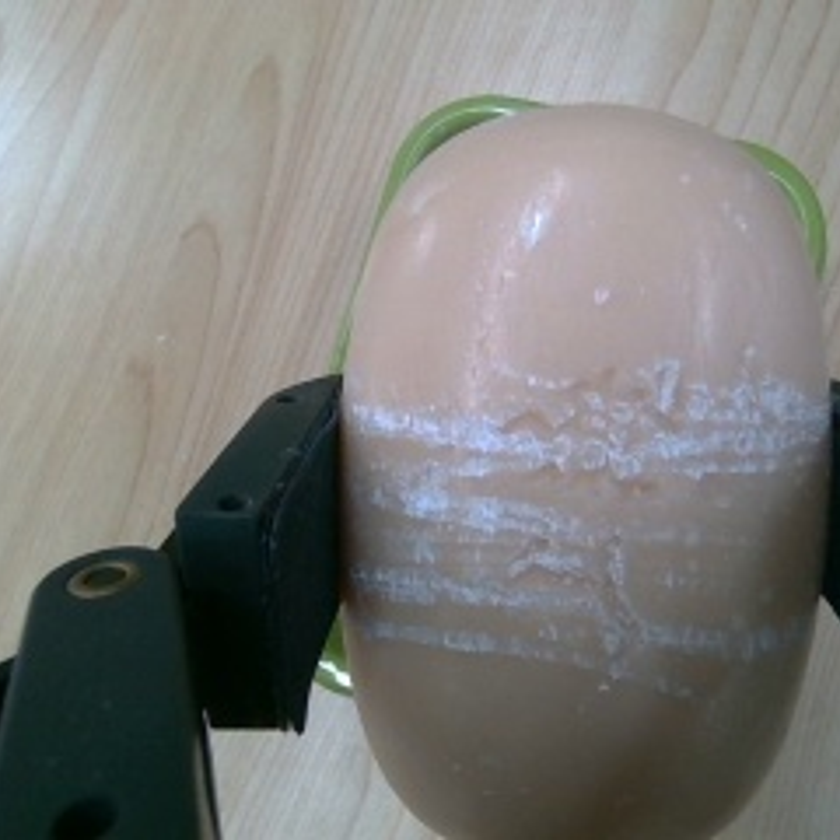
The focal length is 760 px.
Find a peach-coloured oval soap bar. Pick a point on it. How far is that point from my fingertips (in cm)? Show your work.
Where the fingertips would meet: pixel (565, 434), depth ≈ 11.2 cm
Peach-coloured oval soap bar: pixel (586, 411), depth ≈ 7.3 cm
Ahead = object depth - fingertip depth = 7.3 - 11.2 = -3.9 cm
Right of the fingertips ≈ -0.1 cm
Down from the fingertips ≈ -0.3 cm
Total distance = √(ahead² + right² + down²) = √((-3.9)² + (-0.1)² + (-0.3)²) = 3.9 cm
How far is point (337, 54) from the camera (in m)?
0.211
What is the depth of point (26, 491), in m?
0.204
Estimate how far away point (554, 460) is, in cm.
7.3
